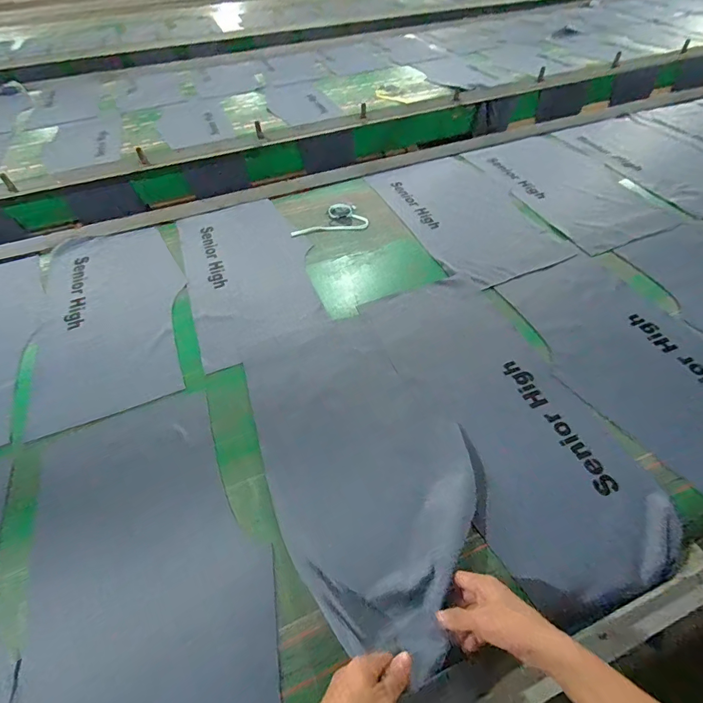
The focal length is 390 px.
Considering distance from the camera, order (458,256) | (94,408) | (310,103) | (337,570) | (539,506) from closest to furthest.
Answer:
(337,570)
(539,506)
(94,408)
(458,256)
(310,103)

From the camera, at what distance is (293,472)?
0.657m

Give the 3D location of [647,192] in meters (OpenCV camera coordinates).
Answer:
(0.900, -0.484, 1.184)

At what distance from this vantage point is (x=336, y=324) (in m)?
0.880

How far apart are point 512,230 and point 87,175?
5.509ft

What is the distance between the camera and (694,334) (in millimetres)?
819

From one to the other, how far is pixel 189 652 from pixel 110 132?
2.038 m

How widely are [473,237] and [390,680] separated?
0.985m

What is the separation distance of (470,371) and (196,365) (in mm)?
558

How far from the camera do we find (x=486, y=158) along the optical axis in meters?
1.372

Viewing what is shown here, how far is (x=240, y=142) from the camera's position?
162.2cm

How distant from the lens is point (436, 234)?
1093 millimetres

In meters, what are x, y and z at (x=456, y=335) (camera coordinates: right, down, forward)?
(0.220, -0.034, 0.817)

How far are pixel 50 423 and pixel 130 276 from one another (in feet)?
1.451

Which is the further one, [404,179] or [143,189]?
[143,189]

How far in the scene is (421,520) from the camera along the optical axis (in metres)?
0.605

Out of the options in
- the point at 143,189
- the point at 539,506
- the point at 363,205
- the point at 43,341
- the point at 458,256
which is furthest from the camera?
the point at 143,189

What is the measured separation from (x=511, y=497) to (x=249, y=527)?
41.7 centimetres

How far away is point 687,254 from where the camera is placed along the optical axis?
42.77 inches

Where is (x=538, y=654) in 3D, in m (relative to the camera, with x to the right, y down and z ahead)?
(0.200, 0.325, 0.417)

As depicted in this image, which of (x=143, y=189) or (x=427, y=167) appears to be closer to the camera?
(x=427, y=167)

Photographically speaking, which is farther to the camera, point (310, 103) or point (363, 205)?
point (310, 103)

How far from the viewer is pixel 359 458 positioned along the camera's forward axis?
69.0 centimetres
